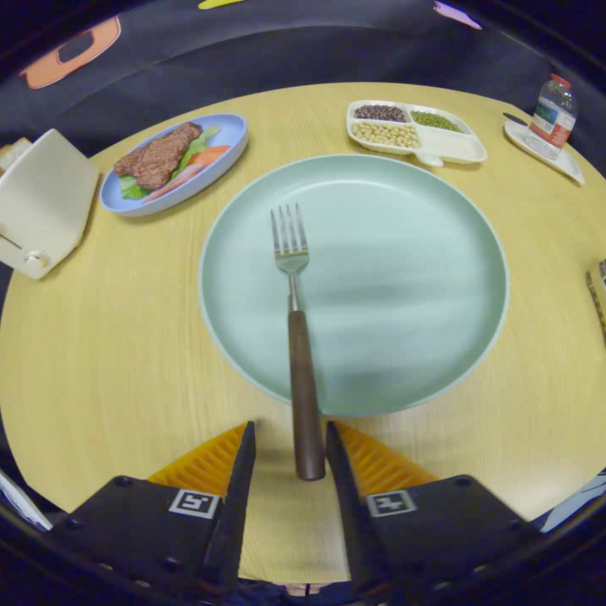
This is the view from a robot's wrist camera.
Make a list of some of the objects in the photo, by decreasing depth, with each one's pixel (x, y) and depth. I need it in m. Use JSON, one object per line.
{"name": "blue oval plate", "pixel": [233, 128], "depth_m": 0.260}
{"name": "green lettuce leaf", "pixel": [130, 188], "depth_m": 0.251}
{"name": "brown meat steak", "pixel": [152, 169], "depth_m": 0.238}
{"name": "white divided tray", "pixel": [438, 146], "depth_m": 0.207}
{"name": "fork with brown handle", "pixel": [291, 250], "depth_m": 0.192}
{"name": "light green plate", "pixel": [404, 287], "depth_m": 0.172}

